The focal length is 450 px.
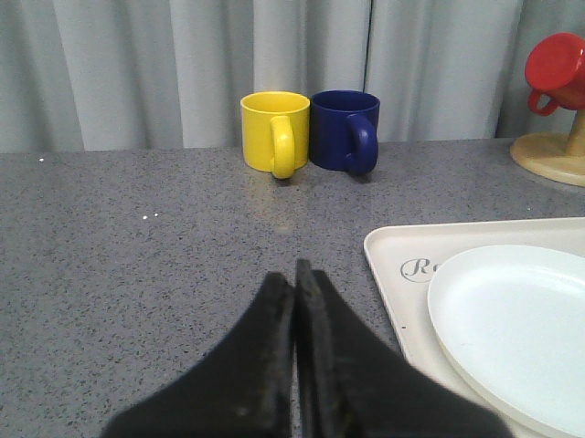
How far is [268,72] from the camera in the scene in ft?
1.963

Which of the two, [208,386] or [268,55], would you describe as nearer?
[208,386]

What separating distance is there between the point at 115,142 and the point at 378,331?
1.531 ft

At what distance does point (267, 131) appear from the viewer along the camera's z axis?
54.0cm

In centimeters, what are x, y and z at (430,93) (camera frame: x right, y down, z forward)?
(19.6, -15.0, 64.1)

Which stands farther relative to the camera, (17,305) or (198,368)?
(17,305)

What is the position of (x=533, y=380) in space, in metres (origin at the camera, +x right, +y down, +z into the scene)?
(0.160, 0.121, 0.300)

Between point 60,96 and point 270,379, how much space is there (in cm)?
65.9

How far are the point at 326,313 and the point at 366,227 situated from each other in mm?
375

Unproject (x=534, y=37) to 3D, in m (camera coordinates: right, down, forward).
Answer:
(0.329, -0.220, 0.618)

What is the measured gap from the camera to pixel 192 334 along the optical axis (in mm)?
337

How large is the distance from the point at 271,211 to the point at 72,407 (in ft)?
0.866

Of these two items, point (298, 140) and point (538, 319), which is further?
point (298, 140)

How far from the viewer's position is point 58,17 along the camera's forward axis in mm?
543

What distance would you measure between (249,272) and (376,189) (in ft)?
0.687

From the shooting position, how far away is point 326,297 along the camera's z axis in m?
0.102

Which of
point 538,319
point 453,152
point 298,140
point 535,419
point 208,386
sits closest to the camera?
point 208,386

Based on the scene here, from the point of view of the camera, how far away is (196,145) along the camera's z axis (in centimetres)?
64.5

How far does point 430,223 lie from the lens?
0.470m

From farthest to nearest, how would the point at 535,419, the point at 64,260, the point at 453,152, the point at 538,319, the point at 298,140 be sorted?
the point at 453,152
the point at 298,140
the point at 64,260
the point at 538,319
the point at 535,419

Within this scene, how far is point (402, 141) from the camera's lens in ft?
2.184

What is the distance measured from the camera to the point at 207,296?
0.374 m

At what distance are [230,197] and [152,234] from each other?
103 mm
